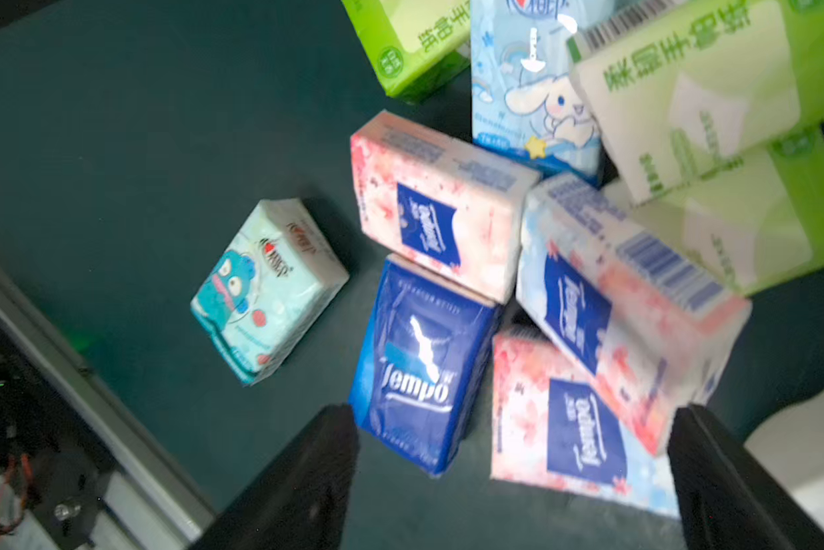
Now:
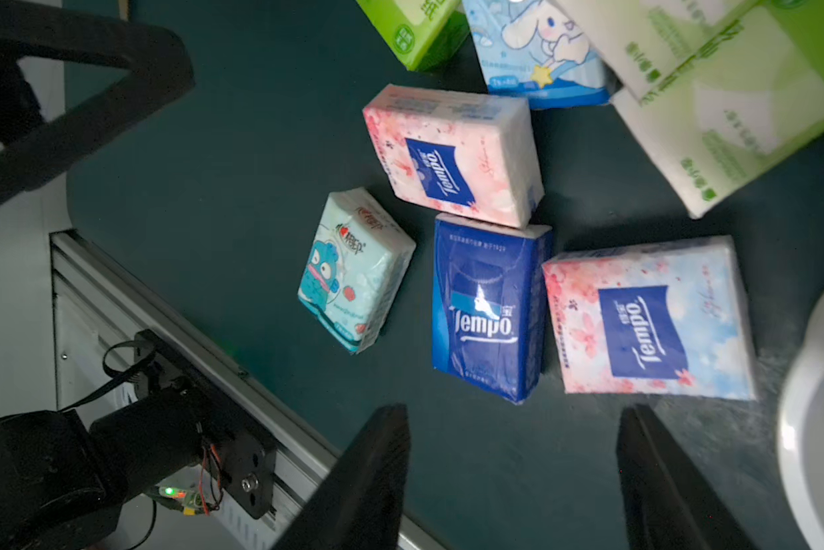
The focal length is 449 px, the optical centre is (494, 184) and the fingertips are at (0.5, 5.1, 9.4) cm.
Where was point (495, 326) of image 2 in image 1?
[430, 391]
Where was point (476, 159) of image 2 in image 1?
[478, 228]
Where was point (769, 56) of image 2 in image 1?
[762, 196]
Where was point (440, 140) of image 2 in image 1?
[440, 197]
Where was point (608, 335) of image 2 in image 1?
[551, 428]
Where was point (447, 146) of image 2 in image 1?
[447, 206]
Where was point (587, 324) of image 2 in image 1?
[531, 412]
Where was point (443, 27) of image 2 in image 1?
[437, 62]
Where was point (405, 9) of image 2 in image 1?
[399, 31]
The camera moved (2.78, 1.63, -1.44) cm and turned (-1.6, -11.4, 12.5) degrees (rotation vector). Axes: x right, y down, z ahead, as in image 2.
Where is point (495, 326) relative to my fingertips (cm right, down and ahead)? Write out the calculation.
Same point in image 1: (430, 391)
Lens distortion: small
With the camera's turn undone = (430, 391) rotated by (1.6, 11.4, -12.5) degrees = (564, 375)
Disparity in x = 564 - 495 = 69 px
Pixels from centre = 564 - 494 = 70 px
Depth = (focal length * move right - pixels from centre * move ahead) / disparity = (449 * 2.78 - 70 * (-1.44)) / 69 = (1248.22 - (-100.8)) / 69 = 1349.02 / 69 = 19.6 cm
Right of the camera ~ 0.0 cm
Down from the camera ~ 5.8 cm
From the fingertips = (right, down, depth) - fingertips = (0.0, 5.8, 19.6) - (0.5, 5.1, 9.4) = (-0.5, 0.7, 10.2) cm
Between the fingers? no
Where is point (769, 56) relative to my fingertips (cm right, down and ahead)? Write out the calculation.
Same point in image 1: (762, 196)
Lens distortion: small
With the camera's turn undone = (762, 196) rotated by (1.6, 11.4, -12.5) degrees = (895, 106)
Disparity in x = 895 - 769 = 126 px
Pixels from centre = 895 - 494 = 401 px
Depth = (focal length * move right - pixels from centre * move ahead) / disparity = (449 * 2.78 - 401 * (-1.44)) / 126 = (1248.22 - (-577.44)) / 126 = 1825.66 / 126 = 14.5 cm
Right of the camera ~ 8.9 cm
Down from the camera ~ -3.8 cm
From the fingertips = (right, down, depth) - fingertips = (8.9, -3.8, 14.5) - (0.5, 5.1, 9.4) = (8.4, -8.9, 5.1) cm
Between the fingers? no
